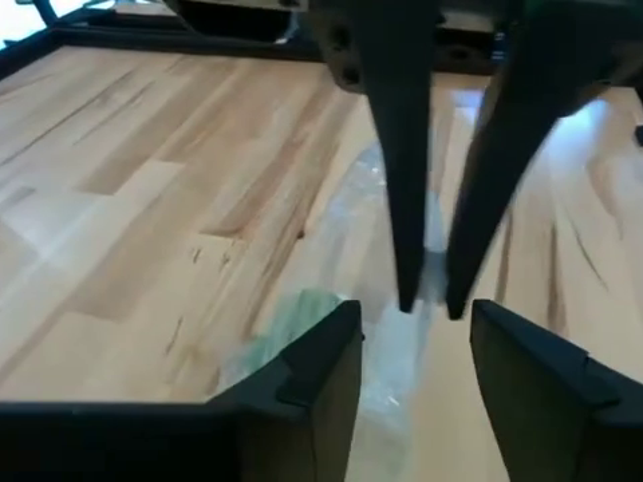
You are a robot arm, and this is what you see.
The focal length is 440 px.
Report the depth value at the point at (275, 212). (Unit: cm) Roughly is fine. Say it as you would aloud.
Thirty-five centimetres
Report the depth value at the point at (290, 264). (Unit: cm) Roughly is fine. Say it as you would aloud.
Thirty-one centimetres
Report the depth value at the point at (138, 247). (Unit: cm) Roughly is fine. Say it as you would aloud.
Thirty-three centimetres
Report the depth value at the point at (389, 446). (Unit: cm) Roughly is fine. Say it as you would aloud.
Twenty-two centimetres
Report the depth value at the point at (119, 197). (Unit: cm) Roughly is fine. Say it as you would aloud.
Thirty-eight centimetres
Report the depth value at the point at (236, 276). (Unit: cm) Roughly is fine. Say it as you would aloud.
Thirty centimetres
Depth reading at the point at (449, 382) (cm)? Roughly is fine. Say it as you would aloud.
Twenty-three centimetres
What's the spatial distance between the point at (138, 247) and the point at (290, 264) (cm)? Roughly is fine. Say it as you would aloud.
Twelve centimetres
